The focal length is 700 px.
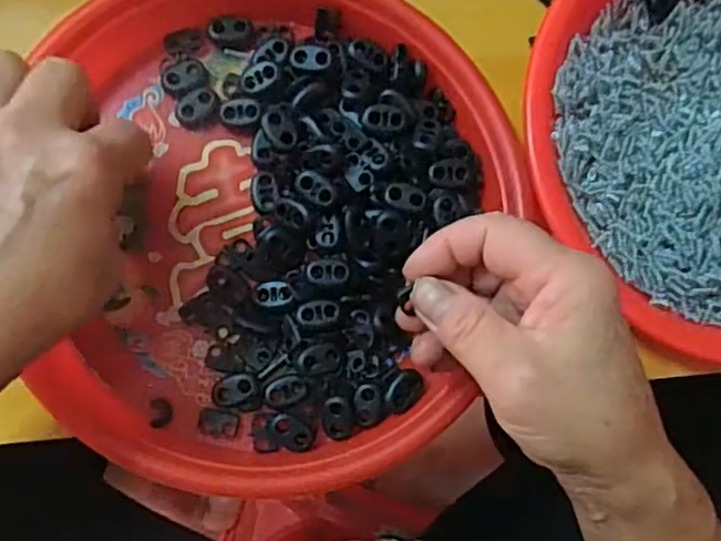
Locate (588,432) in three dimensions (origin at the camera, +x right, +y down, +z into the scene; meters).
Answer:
(0.078, 0.056, 0.231)

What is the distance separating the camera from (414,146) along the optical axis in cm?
33.2

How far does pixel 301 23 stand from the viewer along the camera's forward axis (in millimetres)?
358

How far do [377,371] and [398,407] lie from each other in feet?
0.063

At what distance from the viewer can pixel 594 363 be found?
0.232 m

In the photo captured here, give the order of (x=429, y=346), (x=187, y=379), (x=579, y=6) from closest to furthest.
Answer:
(x=429, y=346) → (x=187, y=379) → (x=579, y=6)

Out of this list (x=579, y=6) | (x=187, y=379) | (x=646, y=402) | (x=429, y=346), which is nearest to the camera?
(x=646, y=402)

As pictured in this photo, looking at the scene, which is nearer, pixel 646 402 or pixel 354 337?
pixel 646 402

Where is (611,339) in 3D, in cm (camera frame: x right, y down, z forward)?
(8.7, 2.4, 23.7)

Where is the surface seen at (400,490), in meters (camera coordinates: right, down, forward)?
(0.042, 0.234, 0.719)

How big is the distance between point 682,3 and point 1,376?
1.185 feet

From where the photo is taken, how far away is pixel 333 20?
0.355 meters

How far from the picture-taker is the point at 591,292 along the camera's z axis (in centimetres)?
23.9

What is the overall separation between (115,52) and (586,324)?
24.2 cm

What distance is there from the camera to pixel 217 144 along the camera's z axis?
0.343 metres

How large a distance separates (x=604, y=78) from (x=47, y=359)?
0.964ft

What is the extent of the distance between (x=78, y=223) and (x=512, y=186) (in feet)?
0.619

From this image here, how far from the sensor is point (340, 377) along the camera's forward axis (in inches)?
12.56

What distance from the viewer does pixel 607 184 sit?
347 mm

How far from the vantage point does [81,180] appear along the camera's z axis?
0.247m

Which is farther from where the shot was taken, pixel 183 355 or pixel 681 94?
pixel 681 94

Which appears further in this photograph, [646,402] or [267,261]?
[267,261]
